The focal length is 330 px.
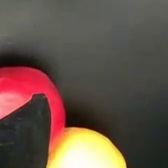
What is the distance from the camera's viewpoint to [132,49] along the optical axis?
27.0 cm

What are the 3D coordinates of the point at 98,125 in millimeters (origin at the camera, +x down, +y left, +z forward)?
(37, -13, 299)

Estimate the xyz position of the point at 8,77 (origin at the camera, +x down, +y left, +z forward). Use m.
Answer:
(-0.004, 0.050, 0.220)

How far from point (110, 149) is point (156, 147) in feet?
0.249

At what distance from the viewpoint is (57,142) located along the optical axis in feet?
0.831

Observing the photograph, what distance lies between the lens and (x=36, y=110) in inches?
3.66

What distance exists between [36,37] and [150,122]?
134mm

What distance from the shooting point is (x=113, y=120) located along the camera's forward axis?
30.0 centimetres

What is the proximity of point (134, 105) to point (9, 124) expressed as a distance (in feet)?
0.730

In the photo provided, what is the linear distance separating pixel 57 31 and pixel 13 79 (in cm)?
5.7

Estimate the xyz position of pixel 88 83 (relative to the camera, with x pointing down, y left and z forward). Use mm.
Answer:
(-1, -4, 278)

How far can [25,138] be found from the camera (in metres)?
0.079

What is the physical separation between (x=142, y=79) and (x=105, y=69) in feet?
0.118

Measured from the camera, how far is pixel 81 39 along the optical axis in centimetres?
25.9

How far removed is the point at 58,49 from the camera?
0.260 metres

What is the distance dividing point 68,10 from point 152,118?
131mm

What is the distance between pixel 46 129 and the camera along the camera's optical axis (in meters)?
0.099

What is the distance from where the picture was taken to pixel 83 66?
0.886ft
